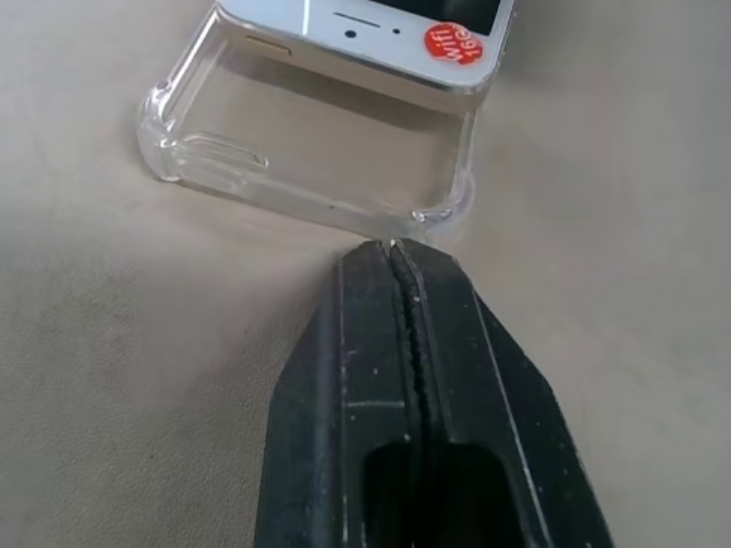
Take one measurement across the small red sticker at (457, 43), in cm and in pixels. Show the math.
Actual size ≈ 1.0 cm
Opposite edges: (426, 35), (482, 50)
Size in pixels = √((482 - 426)² + (50 - 35)²) = 58 px
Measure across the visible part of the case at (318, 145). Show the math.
Actual size ≈ 6.2 cm
Opposite edges: (157, 84), (469, 202)
Size in pixels = √((469 - 157)² + (202 - 84)²) = 334 px
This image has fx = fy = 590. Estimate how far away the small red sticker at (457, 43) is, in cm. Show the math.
Distance = focal length · actual size / size in pixels = 590 · 1.0 / 58 = 10.2 cm
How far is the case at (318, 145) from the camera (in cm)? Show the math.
Distance = focal length · actual size / size in pixels = 590 · 6.2 / 334 = 11.0 cm
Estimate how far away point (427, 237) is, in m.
0.105
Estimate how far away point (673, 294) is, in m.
0.102
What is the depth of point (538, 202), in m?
0.109
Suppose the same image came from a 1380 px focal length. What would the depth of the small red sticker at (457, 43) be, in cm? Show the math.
Distance = focal length · actual size / size in pixels = 1380 · 1.0 / 58 = 23.8 cm
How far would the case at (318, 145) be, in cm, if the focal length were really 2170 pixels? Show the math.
Distance = focal length · actual size / size in pixels = 2170 · 6.2 / 334 = 40.3 cm
